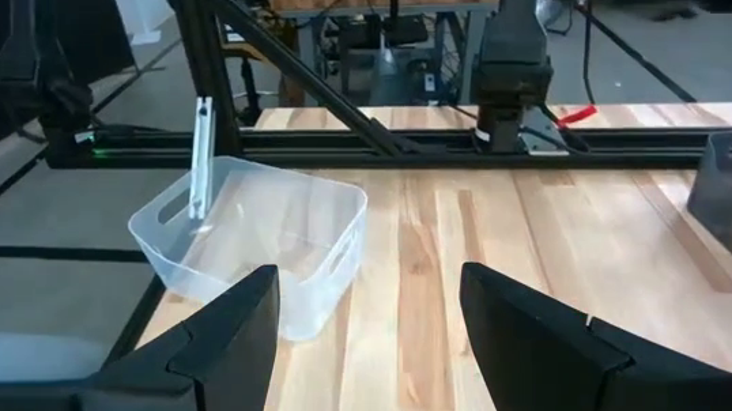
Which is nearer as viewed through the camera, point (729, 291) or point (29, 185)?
point (729, 291)

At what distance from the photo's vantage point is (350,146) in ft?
2.047

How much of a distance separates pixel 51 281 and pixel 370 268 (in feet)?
5.481

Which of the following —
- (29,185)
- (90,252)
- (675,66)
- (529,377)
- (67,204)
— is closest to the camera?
(529,377)

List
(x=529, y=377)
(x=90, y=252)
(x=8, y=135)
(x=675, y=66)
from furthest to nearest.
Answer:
1. (x=675, y=66)
2. (x=8, y=135)
3. (x=90, y=252)
4. (x=529, y=377)

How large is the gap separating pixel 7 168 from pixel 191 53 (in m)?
2.486

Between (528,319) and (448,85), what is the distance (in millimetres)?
2540

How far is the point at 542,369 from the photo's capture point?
2.96 inches

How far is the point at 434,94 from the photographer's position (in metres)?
2.376

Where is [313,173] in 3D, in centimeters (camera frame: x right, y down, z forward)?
(-7.1, -4.3, 59.5)

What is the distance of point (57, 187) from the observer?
210.7 centimetres

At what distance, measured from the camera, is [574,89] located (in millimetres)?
2730

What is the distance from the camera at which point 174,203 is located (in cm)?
44.7

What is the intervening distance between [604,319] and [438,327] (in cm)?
14.4

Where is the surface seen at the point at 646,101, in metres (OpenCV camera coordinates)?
(1.564, -0.580, 2.564)

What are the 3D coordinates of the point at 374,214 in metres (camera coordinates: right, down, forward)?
(0.009, 0.010, 0.520)

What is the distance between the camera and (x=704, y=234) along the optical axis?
0.477 m

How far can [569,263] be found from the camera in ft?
1.475

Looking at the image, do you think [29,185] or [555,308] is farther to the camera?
[29,185]

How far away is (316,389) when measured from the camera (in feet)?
1.129

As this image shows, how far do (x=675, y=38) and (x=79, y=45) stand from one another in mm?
4202

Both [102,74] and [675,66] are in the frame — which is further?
[102,74]

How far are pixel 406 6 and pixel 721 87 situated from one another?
222.1cm
